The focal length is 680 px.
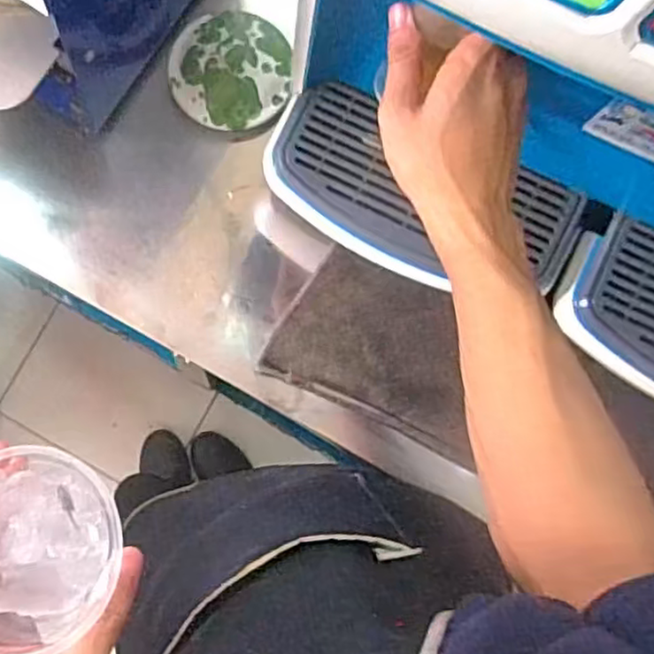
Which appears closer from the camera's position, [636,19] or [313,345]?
[636,19]

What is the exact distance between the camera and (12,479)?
29.8cm

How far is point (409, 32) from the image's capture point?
410 mm

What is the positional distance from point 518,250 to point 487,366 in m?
0.069

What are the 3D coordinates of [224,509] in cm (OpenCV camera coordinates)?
(-10.1, 17.1, 63.1)

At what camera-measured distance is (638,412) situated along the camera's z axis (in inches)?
26.75

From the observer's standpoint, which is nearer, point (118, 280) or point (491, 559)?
point (491, 559)

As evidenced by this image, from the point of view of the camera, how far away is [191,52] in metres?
0.636

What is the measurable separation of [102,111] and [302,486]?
40.2cm

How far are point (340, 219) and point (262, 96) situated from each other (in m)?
0.159

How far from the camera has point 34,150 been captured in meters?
0.610

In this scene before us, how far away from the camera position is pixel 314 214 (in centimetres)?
58.7

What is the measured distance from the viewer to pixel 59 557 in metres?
0.309

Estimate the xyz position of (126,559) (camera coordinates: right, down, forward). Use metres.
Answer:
(-0.092, 0.105, 0.295)

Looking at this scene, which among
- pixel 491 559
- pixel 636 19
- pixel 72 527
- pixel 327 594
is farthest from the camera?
pixel 491 559

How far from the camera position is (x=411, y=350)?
64.2 cm

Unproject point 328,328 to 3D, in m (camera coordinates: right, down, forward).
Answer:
(-0.005, 0.001, 0.634)

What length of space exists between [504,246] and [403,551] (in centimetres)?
19.1

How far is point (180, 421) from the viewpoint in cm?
143.6

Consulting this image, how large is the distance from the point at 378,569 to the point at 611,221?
0.362 metres

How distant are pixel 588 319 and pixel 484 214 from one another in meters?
0.253

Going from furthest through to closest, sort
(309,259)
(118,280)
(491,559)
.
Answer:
1. (309,259)
2. (118,280)
3. (491,559)

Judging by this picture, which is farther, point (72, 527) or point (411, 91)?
point (411, 91)
